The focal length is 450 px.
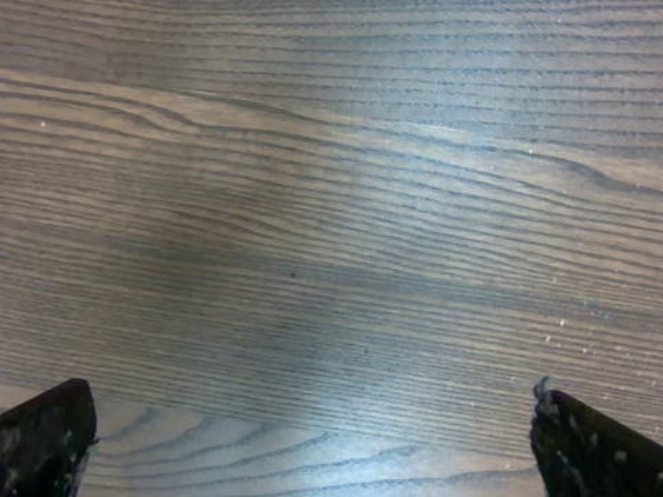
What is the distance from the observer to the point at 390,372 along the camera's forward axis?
234 mm

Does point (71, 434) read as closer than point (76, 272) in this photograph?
Yes

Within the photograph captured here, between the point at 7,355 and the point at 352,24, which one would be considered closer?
the point at 352,24

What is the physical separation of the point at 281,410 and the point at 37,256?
0.488 feet

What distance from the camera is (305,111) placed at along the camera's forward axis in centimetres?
21.2

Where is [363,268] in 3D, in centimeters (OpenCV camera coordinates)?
(1.6, 1.0, 22.5)

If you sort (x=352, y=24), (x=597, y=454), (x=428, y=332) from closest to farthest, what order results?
(x=597, y=454), (x=352, y=24), (x=428, y=332)

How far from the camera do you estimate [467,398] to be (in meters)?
0.24

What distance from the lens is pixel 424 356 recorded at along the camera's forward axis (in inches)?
9.17

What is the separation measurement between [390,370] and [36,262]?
19.0 cm

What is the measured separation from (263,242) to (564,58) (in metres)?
0.17

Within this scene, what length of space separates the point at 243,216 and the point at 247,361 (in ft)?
0.25

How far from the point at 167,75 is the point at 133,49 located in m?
0.02

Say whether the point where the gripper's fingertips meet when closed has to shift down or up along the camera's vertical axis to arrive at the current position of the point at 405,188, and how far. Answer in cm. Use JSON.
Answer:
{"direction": "up", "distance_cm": 6.3}

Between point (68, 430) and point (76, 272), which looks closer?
point (68, 430)

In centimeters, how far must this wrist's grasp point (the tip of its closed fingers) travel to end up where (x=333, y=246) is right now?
13.3

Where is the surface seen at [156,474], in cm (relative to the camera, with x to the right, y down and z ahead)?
(-9.7, 12.5, 24.5)

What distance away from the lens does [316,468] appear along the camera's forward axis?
244mm

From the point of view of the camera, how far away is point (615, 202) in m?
0.22

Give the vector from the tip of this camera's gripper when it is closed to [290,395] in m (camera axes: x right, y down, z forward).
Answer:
(-0.018, 0.044, 0.142)

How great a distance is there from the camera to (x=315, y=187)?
0.22m

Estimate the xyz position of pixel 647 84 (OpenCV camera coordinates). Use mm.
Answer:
(147, -76, 210)

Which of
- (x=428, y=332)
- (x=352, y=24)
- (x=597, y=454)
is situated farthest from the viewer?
(x=428, y=332)

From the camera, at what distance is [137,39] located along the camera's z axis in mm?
206

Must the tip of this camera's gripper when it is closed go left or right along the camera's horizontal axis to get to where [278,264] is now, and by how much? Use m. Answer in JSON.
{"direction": "left", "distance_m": 0.023}

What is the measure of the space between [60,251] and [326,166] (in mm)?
142

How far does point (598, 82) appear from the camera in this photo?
210mm
